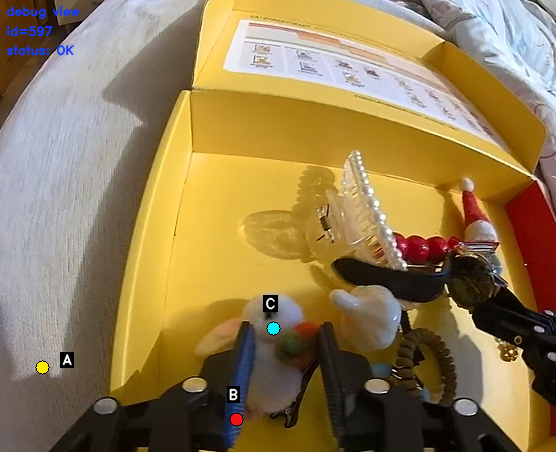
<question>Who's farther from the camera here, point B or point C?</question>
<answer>Point C.</answer>
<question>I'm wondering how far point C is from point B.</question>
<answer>5.1 cm.</answer>
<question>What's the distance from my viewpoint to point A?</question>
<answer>10.7 cm.</answer>
